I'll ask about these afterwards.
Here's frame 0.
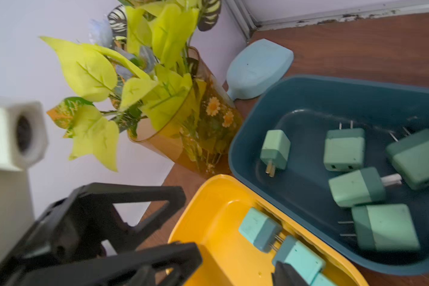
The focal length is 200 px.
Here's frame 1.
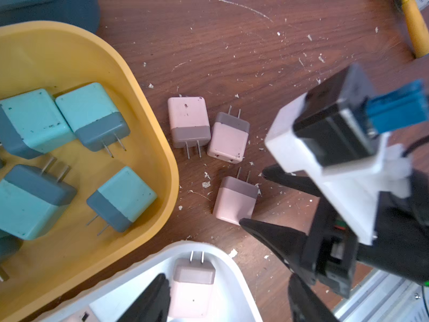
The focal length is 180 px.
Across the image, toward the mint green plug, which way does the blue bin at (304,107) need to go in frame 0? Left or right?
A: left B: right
B: right
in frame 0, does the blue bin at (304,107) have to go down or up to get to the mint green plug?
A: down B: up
A: down
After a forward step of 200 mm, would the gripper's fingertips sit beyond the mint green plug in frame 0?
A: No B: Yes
B: Yes
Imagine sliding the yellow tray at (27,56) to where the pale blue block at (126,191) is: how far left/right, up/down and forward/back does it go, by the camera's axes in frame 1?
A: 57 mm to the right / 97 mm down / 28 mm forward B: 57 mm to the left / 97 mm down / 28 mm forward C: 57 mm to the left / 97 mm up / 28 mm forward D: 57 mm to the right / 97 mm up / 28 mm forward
A: 57 mm to the right / 97 mm down / 28 mm forward
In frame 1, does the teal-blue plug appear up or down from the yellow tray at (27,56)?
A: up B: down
B: down
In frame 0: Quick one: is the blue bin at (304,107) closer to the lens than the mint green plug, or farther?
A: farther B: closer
A: farther
